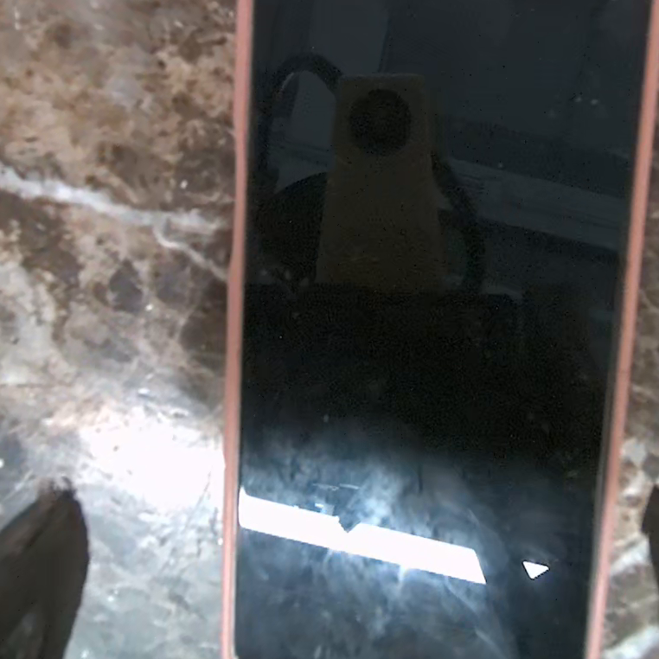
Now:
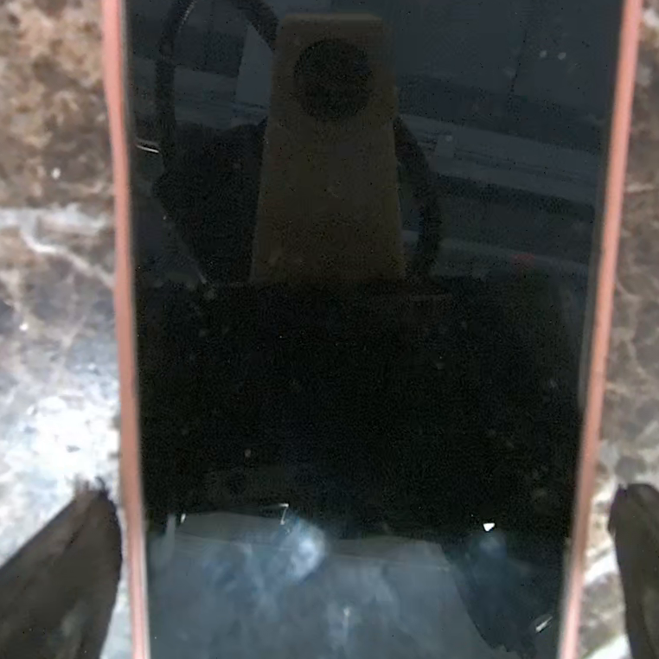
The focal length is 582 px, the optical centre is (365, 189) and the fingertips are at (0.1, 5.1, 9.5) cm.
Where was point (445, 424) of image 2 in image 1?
[490, 408]
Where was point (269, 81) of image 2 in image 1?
[329, 122]
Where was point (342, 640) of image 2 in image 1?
[397, 593]
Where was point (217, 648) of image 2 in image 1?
[291, 589]
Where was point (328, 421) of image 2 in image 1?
[392, 399]
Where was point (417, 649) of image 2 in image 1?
[461, 608]
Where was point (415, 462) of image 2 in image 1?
[464, 439]
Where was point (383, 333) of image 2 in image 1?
[440, 328]
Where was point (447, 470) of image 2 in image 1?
[492, 448]
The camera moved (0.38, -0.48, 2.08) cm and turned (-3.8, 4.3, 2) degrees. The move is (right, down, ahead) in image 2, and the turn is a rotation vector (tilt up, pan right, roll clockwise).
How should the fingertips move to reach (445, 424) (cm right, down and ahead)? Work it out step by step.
Same point in image 1: (490, 408)
Lens distortion: small
With the camera's turn undone = (490, 408) rotated by (3.8, -4.3, -2) degrees = (449, 359)
Shift in y = 359 − 424 = -65 px
Pixels from centre = 359 − 189 = 170 px
Depth = (focal length × move down − pixels from centre × move ahead) / shift = (582 × (-0.48) − 170 × 2.08) / (-65) = (-279.36 − 353.6) / (-65) = -632.96 / (-65) = 9.7 cm
Right of the camera ≈ 1.3 cm
Down from the camera ≈ 3.7 cm
From the fingertips = (right, down, depth) − fingertips = (1.3, 3.7, 9.7) − (0.1, 5.1, 9.5) = (1.2, -1.4, 0.2) cm
Would closing now pinch that exact spot? maybe
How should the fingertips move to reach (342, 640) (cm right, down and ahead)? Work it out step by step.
Same point in image 1: (397, 593)
Lens distortion: small
With the camera's turn undone = (397, 593) rotated by (3.8, -4.3, -2) degrees = (366, 537)
Shift in y = 537 − 640 = -103 px
Pixels from centre = 537 − 189 = 348 px
Depth = (focal length × move down − pixels from centre × move ahead) / shift = (582 × (-0.48) − 348 × 2.08) / (-103) = (-279.36 − 723.84) / (-103) = -1003.2 / (-103) = 9.7 cm
Right of the camera ≈ -0.4 cm
Down from the camera ≈ 7.0 cm
From the fingertips = (right, down, depth) − fingertips = (-0.4, 7.0, 9.7) − (0.1, 5.1, 9.5) = (-0.5, 1.9, 0.2) cm
Would closing now pinch that exact spot? no
